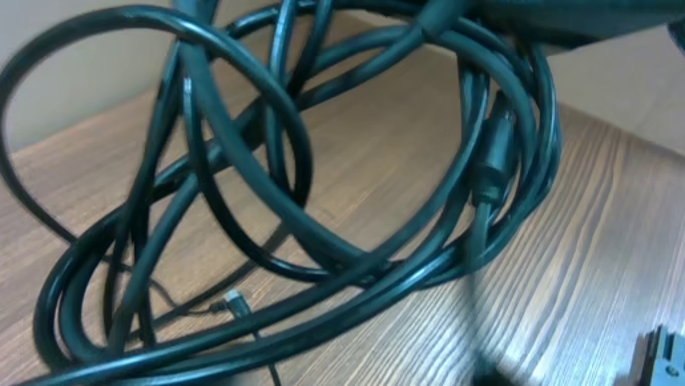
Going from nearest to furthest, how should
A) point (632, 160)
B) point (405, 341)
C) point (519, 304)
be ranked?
point (405, 341)
point (519, 304)
point (632, 160)

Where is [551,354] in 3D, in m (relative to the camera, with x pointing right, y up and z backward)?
(0.211, -0.163, -0.420)

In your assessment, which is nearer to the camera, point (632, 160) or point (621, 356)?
point (621, 356)

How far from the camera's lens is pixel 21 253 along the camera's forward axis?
0.453m

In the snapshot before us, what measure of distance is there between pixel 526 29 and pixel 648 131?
0.773 m

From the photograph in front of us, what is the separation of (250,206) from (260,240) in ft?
0.175

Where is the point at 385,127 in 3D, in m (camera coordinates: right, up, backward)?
(0.066, 0.101, -0.666)

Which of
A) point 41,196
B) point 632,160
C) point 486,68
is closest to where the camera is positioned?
point 486,68

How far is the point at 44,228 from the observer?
1.569 feet

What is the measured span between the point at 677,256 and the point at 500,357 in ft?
1.017

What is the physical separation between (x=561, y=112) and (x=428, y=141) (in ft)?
0.917

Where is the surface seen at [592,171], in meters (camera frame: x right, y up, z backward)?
(0.379, 0.033, -0.638)

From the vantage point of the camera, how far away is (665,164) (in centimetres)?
66.8

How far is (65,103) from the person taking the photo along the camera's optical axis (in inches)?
23.57

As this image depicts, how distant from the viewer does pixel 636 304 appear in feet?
1.551

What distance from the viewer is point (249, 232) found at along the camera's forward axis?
49.7 cm

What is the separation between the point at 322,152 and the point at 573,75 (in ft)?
1.554

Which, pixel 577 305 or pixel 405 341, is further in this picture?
pixel 577 305

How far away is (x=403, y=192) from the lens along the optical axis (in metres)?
0.568

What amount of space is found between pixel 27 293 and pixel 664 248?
28.91 inches

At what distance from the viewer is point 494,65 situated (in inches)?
3.85

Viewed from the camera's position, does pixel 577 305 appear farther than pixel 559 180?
No

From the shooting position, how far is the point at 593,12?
0.100 meters
